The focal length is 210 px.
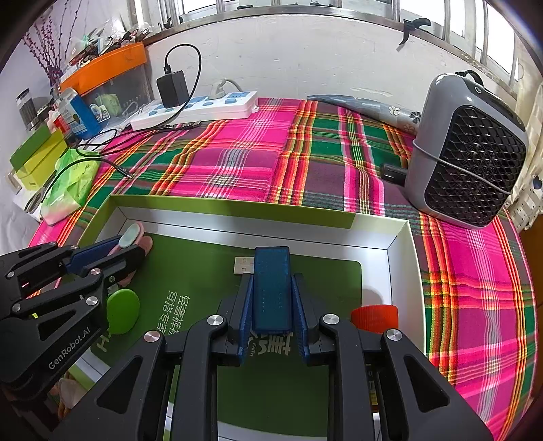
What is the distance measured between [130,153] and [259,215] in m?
0.279

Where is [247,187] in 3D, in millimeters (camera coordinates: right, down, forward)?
(-20, -37, 188)

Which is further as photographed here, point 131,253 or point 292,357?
point 131,253

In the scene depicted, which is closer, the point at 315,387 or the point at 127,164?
the point at 315,387

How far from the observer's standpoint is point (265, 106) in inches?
12.62

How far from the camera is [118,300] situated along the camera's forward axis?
96 mm

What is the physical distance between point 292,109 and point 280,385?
35.5 centimetres

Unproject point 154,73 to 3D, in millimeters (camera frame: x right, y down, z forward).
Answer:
(-349, -467, 428)

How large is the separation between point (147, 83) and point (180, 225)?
1.951 ft

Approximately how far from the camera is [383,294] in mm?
118

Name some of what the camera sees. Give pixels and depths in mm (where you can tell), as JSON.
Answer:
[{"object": "orange bin", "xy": [108, 73]}, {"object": "grey fan heater", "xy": [471, 150]}, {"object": "blue USB adapter", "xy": [271, 289], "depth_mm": 112}, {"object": "green disc", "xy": [122, 310], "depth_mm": 99}, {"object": "red cap", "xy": [373, 317], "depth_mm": 87}]

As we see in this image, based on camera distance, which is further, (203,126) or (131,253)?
(203,126)

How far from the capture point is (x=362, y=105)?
27.4 centimetres

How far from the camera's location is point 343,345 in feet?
0.200

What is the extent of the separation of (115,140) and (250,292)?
0.440 m

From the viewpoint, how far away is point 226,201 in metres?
0.129

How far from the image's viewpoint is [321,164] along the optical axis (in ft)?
0.635

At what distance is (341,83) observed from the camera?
1.264ft
